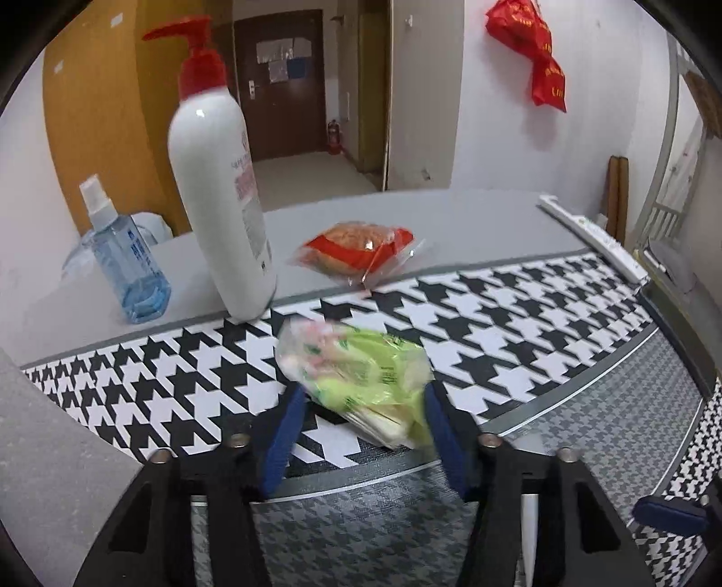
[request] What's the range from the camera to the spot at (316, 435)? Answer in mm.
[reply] 130 mm
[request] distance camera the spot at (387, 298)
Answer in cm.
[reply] 19.5 cm
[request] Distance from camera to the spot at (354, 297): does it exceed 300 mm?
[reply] no
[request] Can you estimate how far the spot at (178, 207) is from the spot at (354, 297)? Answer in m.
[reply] 1.340 m
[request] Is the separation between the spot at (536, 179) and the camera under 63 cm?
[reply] no
